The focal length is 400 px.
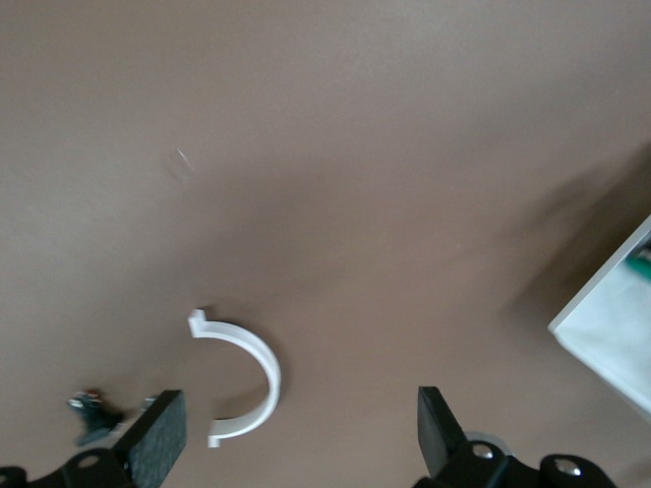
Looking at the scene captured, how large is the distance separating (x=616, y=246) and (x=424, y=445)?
43.8cm

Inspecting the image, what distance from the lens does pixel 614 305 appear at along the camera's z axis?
464 mm

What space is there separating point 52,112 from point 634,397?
0.710m

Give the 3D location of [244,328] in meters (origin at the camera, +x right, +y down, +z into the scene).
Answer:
(-0.102, 0.097, 0.477)

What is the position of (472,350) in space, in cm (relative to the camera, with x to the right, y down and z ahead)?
(18.1, 12.8, 49.5)

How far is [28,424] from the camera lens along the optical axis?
520 mm

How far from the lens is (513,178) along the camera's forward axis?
1.380 feet

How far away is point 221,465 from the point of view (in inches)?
21.73

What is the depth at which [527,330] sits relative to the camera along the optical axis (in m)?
0.487

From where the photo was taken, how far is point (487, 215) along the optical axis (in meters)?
0.434

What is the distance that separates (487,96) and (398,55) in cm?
9.9

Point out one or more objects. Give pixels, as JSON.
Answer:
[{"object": "white half-ring", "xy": [273, 379]}]

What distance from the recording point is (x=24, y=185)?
0.412m

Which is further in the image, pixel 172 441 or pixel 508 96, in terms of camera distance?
pixel 508 96

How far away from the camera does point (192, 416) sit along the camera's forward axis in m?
0.522

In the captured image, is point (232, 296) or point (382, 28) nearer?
point (382, 28)

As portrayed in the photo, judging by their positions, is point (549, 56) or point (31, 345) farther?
point (31, 345)

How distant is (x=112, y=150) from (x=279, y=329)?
26.8cm
